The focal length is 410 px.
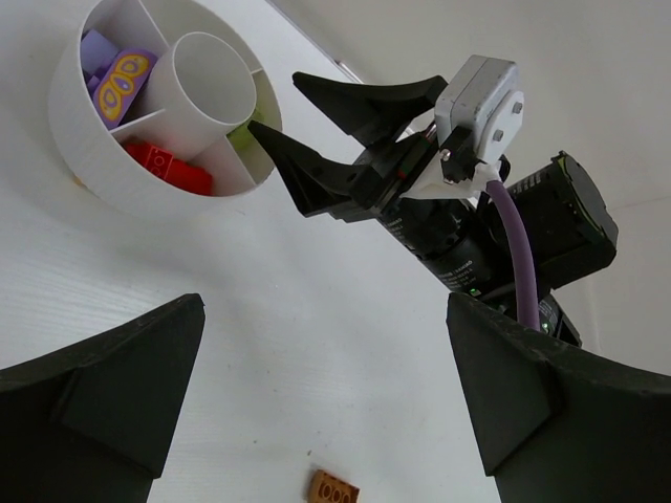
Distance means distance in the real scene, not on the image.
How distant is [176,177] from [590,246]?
0.277 meters

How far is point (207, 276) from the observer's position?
367mm

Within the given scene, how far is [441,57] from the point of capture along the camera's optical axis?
0.580 metres

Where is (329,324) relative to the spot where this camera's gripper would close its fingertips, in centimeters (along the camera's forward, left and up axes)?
(32.0, 0.4, -6.0)

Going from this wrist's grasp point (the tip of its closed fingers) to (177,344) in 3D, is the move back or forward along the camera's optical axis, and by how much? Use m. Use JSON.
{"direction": "back", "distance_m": 0.021}

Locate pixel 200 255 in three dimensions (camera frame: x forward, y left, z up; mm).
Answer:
(365, 123, 2)

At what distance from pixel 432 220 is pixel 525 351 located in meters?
0.187

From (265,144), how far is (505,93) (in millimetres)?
165

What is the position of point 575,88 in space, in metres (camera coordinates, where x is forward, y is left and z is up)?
(0.606, -0.353, 0.252)

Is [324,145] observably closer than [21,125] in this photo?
No

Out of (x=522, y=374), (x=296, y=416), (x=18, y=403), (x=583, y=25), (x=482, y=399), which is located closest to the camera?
(x=18, y=403)

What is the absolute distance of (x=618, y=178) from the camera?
0.799 metres

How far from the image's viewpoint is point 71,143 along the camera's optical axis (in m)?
0.259

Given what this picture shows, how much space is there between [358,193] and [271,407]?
0.251m

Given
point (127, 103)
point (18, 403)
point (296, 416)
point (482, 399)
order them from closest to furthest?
1. point (18, 403)
2. point (482, 399)
3. point (127, 103)
4. point (296, 416)

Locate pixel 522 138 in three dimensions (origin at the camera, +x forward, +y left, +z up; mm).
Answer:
(724, -327, 211)

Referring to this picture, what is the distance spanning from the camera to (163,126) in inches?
10.55

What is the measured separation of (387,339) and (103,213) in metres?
0.367

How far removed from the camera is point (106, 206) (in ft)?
1.027

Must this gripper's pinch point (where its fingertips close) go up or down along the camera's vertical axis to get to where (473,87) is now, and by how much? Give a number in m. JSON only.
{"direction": "up", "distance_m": 0.097}

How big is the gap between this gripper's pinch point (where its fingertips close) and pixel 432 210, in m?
0.142

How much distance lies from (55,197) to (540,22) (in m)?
0.570

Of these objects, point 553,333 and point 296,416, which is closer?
point 553,333

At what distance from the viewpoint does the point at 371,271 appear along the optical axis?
1.791 ft

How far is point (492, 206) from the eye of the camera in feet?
0.867

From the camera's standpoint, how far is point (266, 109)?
33.9cm
